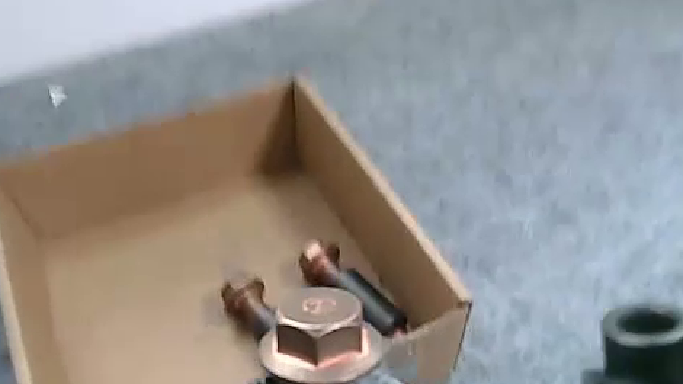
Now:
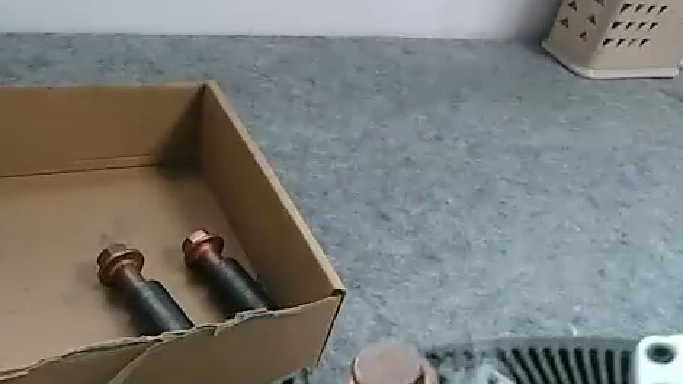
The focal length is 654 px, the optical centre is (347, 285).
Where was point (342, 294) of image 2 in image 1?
[468, 304]
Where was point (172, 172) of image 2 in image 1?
[278, 178]
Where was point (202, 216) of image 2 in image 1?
[314, 220]
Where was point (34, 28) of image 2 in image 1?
[123, 45]
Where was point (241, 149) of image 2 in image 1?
[341, 149]
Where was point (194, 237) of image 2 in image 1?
[309, 252]
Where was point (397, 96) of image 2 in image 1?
[502, 26]
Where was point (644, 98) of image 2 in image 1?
out of view
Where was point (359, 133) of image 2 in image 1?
[465, 82]
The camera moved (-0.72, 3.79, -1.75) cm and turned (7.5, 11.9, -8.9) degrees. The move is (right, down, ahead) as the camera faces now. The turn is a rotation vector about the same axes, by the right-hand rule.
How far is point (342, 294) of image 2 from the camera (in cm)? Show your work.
Same point in image 1: (468, 304)
Lens distortion: small
With the camera's turn undone = (468, 304) rotated by (-7.5, -11.9, 8.9) degrees = (321, 397)
Disparity in y = 397 − 294 = 103 px
Pixels from centre = 397 − 285 = 112 px
Depth = (focal length × move down − pixels from centre × move ahead) / disparity = (654 × 3.79 − 112 × (-1.75)) / 103 = (2478.66 − (-196)) / 103 = 2674.66 / 103 = 26.0 cm
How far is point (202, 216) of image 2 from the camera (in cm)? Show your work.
Same point in image 1: (314, 220)
Lens distortion: small
With the camera's turn undone = (314, 220) rotated by (-7.5, -11.9, 8.9) degrees = (179, 290)
Disparity in y = 290 − 216 = 74 px
Pixels from centre = 290 − 285 = 5 px
Depth = (focal length × move down − pixels from centre × move ahead) / disparity = (654 × 3.79 − 5 × (-1.75)) / 74 = (2478.66 − (-8.75)) / 74 = 2487.41 / 74 = 33.6 cm
